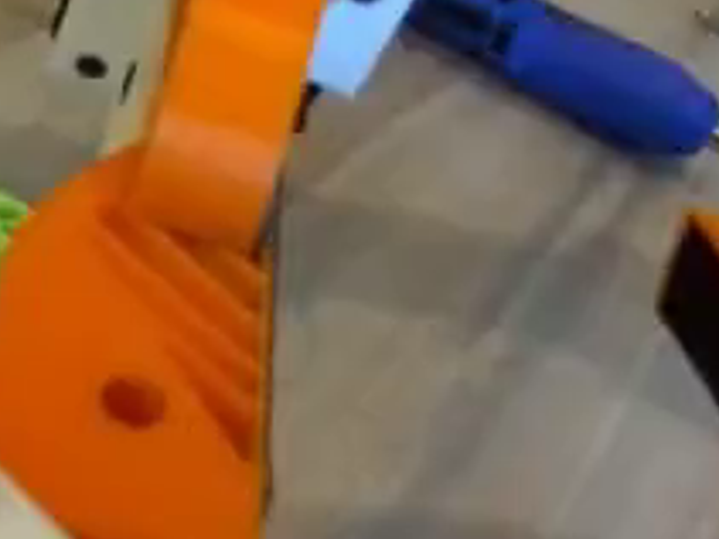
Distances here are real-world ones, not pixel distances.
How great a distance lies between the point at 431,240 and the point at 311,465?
0.499 feet

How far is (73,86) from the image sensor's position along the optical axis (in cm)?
50.6

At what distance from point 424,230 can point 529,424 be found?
0.10 metres

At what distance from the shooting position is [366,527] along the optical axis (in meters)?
0.39

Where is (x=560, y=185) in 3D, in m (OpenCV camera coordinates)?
(0.089, -0.039, 0.600)

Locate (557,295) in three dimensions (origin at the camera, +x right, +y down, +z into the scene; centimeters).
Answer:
(7.6, 0.9, 52.7)

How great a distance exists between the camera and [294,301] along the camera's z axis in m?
0.45

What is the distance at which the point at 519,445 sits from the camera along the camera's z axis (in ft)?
1.46

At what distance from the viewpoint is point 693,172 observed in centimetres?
66.1

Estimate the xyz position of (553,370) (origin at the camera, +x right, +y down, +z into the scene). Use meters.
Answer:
(0.069, 0.036, 0.486)

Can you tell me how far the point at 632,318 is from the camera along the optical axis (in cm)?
53.5

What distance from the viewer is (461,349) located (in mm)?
473

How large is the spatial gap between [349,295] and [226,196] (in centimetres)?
31.0

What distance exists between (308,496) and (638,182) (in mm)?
304

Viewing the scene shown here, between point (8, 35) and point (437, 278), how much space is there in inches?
8.18

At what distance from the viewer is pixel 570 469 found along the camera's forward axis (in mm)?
447

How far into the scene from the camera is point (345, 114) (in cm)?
57.5
